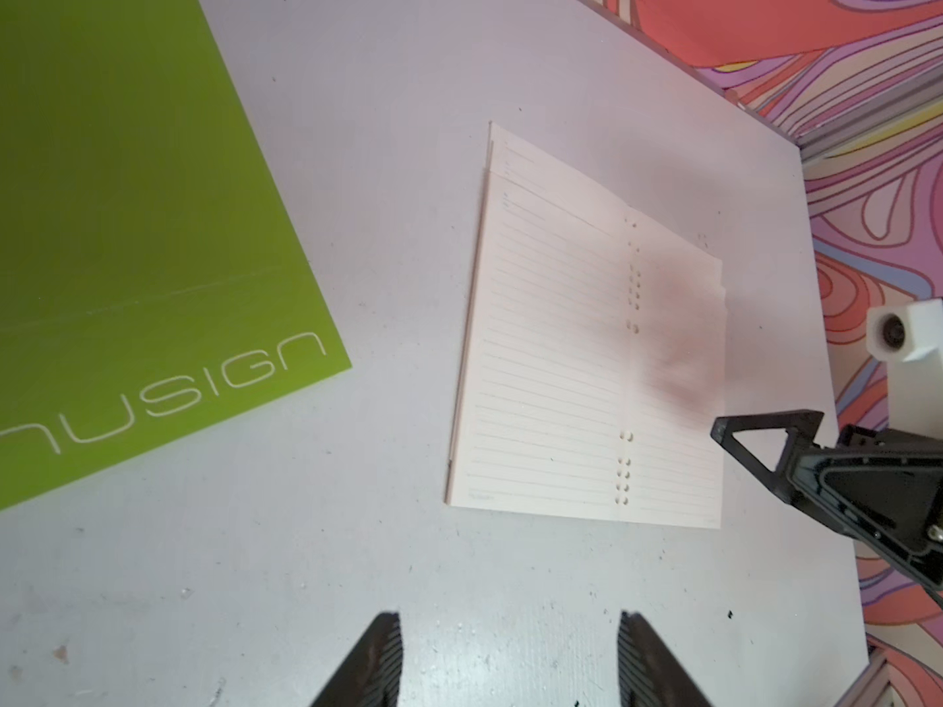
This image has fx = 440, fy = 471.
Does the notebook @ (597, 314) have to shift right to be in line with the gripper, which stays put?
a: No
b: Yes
a: No
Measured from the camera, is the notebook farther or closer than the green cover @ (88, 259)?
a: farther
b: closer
a: farther
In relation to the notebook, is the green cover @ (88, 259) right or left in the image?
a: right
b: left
b: left
